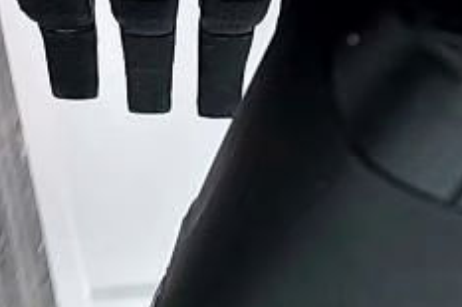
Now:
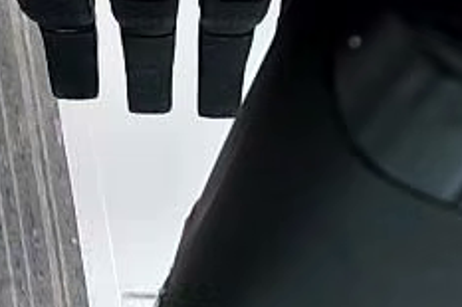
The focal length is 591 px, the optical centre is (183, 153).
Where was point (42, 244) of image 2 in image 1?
[9, 253]
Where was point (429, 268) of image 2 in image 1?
on the gripper
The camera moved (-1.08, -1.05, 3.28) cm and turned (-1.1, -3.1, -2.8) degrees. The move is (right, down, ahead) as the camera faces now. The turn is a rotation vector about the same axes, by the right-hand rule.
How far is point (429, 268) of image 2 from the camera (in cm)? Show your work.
Same point in image 1: it moves with the camera, so can't triangulate
Estimated depth ≈ 5.5 cm
